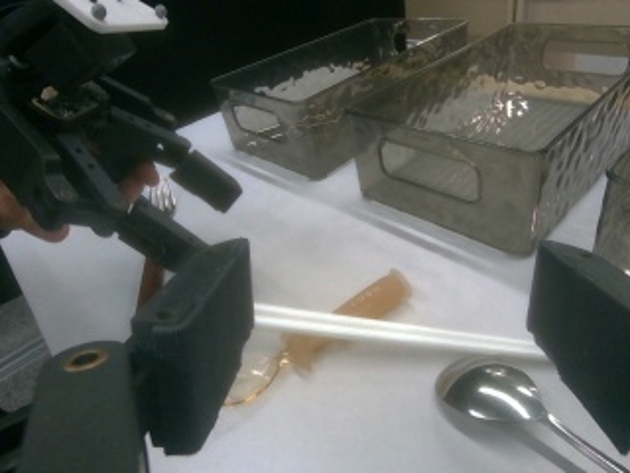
How far away from the viewer does the point at <424, 176> sit? 310 millimetres.
what's the real distance the shiny spoon at <497, 393> to the point at <50, 67> 254 millimetres.
What margin of depth does the point at <503, 200> have over the point at <629, 410>? 182 millimetres.
please estimate depth for the shiny spoon at <497, 393> 192 millimetres.
Of the point at <495, 349> and the point at <99, 259>, which has the smaller depth? The point at <495, 349>.
quick q: the point at <162, 81> under 700 millimetres from the cam? Write 1 for yes and 0 for no. 0
What's the camera's distance to the point at <50, 67>? 205 millimetres.
